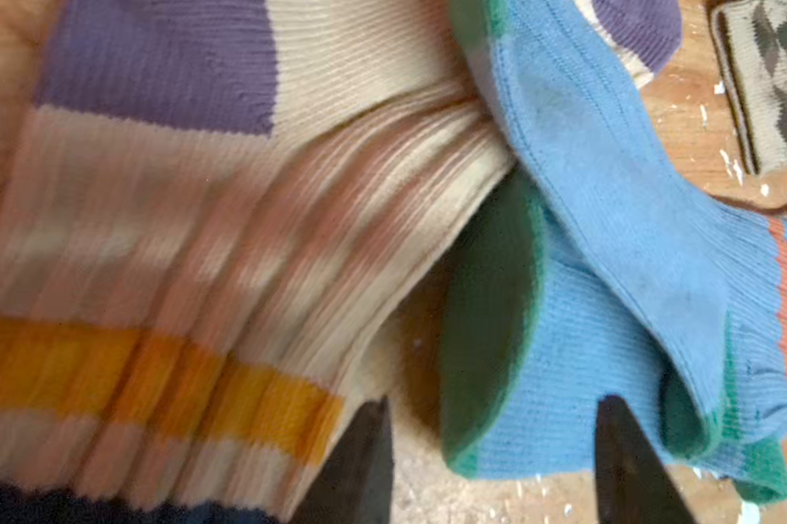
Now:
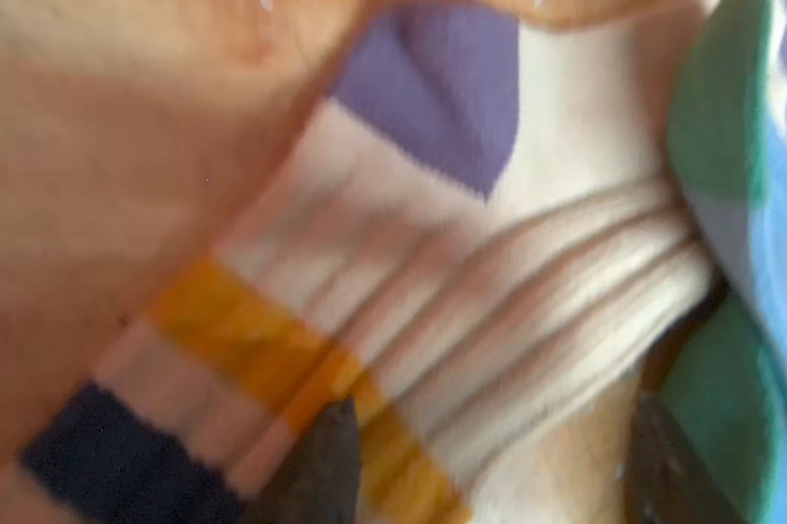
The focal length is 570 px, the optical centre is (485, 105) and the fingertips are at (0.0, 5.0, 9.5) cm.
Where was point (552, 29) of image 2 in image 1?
out of view
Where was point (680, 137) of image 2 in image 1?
[452, 8]
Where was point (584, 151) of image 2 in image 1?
[373, 62]
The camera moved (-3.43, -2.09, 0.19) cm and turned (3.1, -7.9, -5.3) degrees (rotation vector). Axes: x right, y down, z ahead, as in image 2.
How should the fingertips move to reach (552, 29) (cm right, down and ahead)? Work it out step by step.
In image 1: out of view, so can't triangulate
Depth ~ 14.6 cm
Right of the camera = (x - centre x) * depth / focal length = (552 - 485) * 14.6 / 570 = 1.7 cm
Down from the camera = (y - centre y) * depth / focal length = (29 - 105) * 14.6 / 570 = -1.9 cm
From the fingertips = (right, down, depth) - fingertips = (1.7, -1.9, 14.6) - (0.0, 5.0, 9.5) = (1.7, -6.9, 5.1) cm
Would the fingertips close on that exact spot? no
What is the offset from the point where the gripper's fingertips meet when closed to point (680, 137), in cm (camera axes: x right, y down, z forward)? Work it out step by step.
In image 1: (452, 8)
Lens distortion: small
Without the rotation = (452, 8) rotated by (-3.1, 7.9, 5.3) degrees = (538, 40)
Disparity in x = 538 - 680 = -142 px
Pixels from centre = 538 - 485 = 53 px
Depth = (focal length * move right - pixels from centre * move ahead) / disparity = (570 * (-3.43) - 53 * 0.19) / (-142) = (-1955.1 - 10.07) / (-142) = -1965.17 / (-142) = 13.8 cm
Right of the camera = (x - centre x) * depth / focal length = (680 - 485) * 13.8 / 570 = 4.7 cm
Down from the camera = (y - centre y) * depth / focal length = (137 - 105) * 13.8 / 570 = 0.8 cm
From the fingertips = (right, down, depth) - fingertips = (4.7, 0.8, 13.8) - (0.0, 5.0, 9.5) = (4.7, -4.2, 4.3) cm
Would the fingertips close on that exact spot? no
